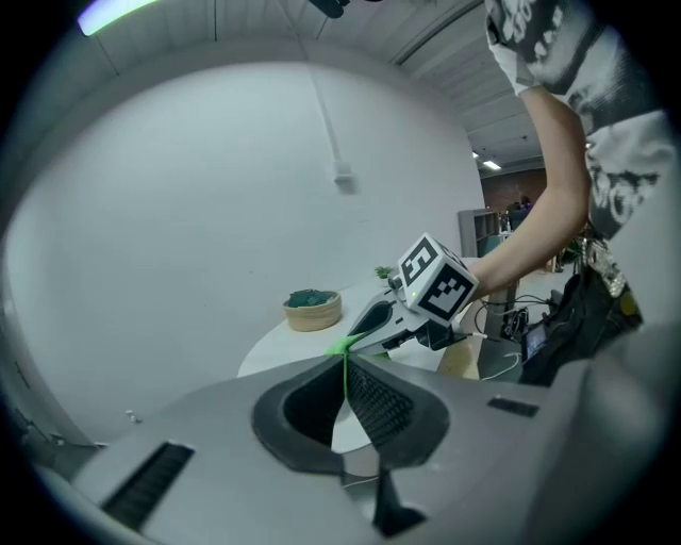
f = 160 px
Prompt: What's the camera's distance to the cloth at <346, 346>? Measure in meters.
Response: about 0.228 m

Prompt: How far is the cloth at <346, 346> to the spot at pixel <305, 296>? Measure in meters.
Response: about 0.331 m

Prompt: Do you think the spot at pixel <321, 380> or the spot at pixel <252, 301> is closer to the camera?
Response: the spot at pixel <321, 380>

Prompt: the depth at the spot at pixel <244, 177>? Measure in meters.
Response: about 0.567 m

Prompt: Please tell me the depth of the spot at pixel <266, 166> as seen from the camera. Measure in meters.
Response: about 0.599 m

Prompt: Looking at this photo, what's the depth of the spot at pixel <478, 242>? Measure in meters.
Response: about 1.219 m

